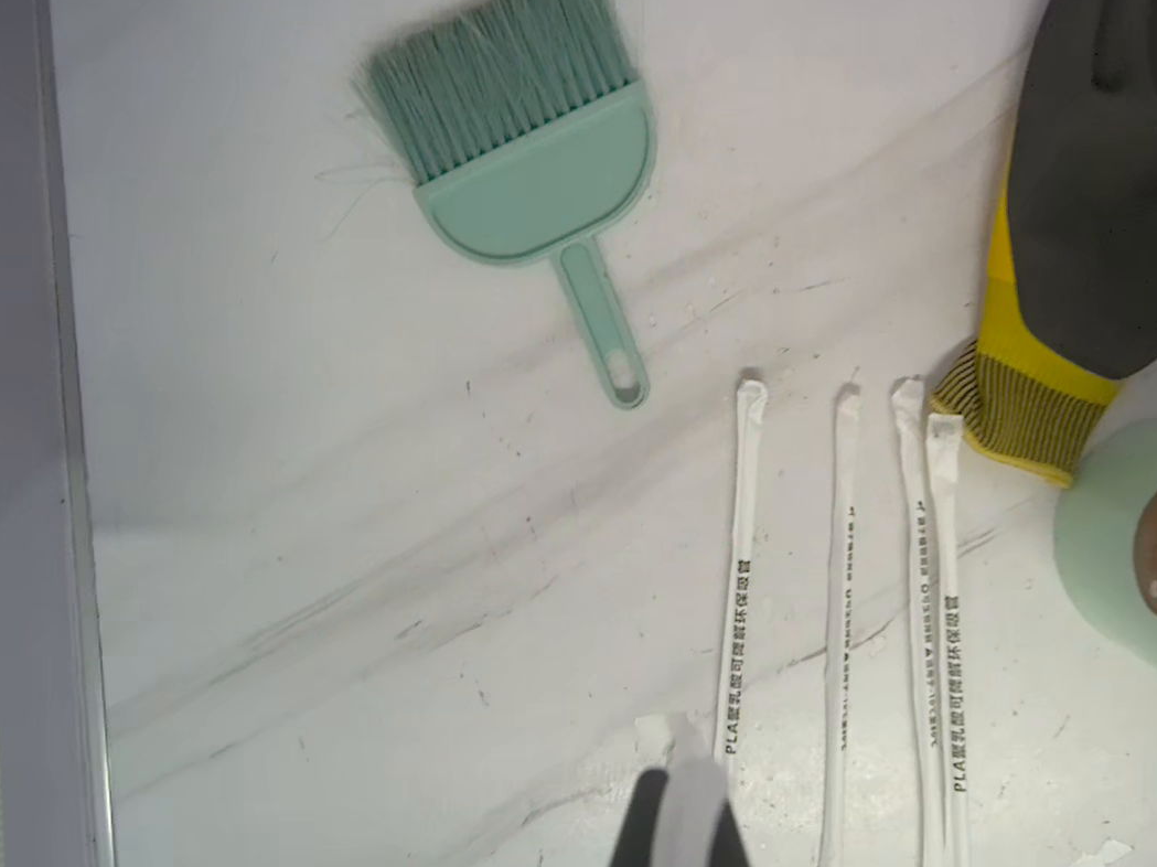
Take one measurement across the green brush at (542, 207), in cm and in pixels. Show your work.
Actual size ≈ 10.2 cm
Edge pixels: (457, 249), (652, 154)
Apparent size = √((652 − 457)² + (249 − 154)²) = 217 px
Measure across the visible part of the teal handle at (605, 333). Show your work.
Actual size ≈ 7.9 cm
Edge pixels: (571, 243), (634, 406)
Apparent size = √((634 − 571)² + (406 − 243)²) = 175 px
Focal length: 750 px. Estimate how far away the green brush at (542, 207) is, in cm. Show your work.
Depth = focal length × actual size / apparent size = 750 × 10.2 / 217 = 35.3 cm
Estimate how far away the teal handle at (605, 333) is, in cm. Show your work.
Depth = focal length × actual size / apparent size = 750 × 7.9 / 175 = 33.9 cm
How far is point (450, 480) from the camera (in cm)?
36.8
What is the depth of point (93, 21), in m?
0.37
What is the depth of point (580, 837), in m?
0.37
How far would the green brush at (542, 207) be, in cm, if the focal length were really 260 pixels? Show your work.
Depth = focal length × actual size / apparent size = 260 × 10.2 / 217 = 12.2 cm
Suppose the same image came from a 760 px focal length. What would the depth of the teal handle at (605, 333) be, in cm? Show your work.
Depth = focal length × actual size / apparent size = 760 × 7.9 / 175 = 34.3 cm
